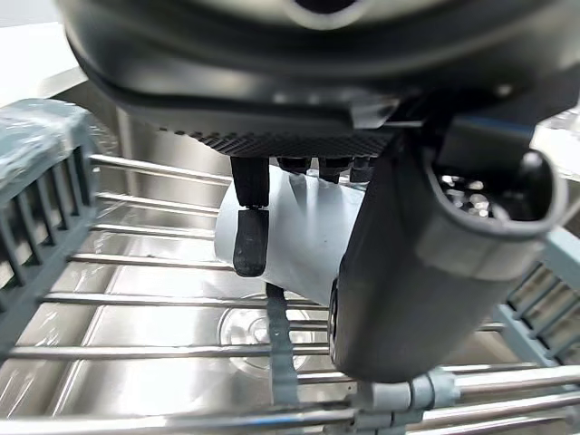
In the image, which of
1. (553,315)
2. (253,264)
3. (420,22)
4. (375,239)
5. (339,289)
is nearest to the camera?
(420,22)

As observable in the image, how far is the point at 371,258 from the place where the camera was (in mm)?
67

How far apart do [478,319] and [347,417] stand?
0.064 metres

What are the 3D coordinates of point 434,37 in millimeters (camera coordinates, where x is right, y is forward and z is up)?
(19, 39, 28)

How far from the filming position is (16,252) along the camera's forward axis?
0.433ft

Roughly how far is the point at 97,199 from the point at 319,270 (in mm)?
157

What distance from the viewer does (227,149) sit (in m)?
0.082

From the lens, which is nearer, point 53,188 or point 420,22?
point 420,22

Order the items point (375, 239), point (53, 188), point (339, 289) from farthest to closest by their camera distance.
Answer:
1. point (53, 188)
2. point (339, 289)
3. point (375, 239)

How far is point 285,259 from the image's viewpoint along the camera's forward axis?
5.57 inches

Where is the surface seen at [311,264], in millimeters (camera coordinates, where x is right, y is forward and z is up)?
(5, 137, -17)

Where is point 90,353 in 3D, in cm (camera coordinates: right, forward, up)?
(-8.7, 11.2, -5.1)

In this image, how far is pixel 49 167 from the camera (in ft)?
0.484

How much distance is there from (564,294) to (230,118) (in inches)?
9.86

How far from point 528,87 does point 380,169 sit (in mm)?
28

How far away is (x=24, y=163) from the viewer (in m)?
0.130

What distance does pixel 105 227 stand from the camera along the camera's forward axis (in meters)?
0.186

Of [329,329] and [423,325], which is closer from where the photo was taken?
[423,325]

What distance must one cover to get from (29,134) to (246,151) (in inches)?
5.59

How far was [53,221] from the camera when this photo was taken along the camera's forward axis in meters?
0.151

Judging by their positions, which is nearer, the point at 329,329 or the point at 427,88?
the point at 427,88

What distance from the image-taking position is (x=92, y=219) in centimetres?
17.8

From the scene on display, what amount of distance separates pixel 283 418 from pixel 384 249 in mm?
69
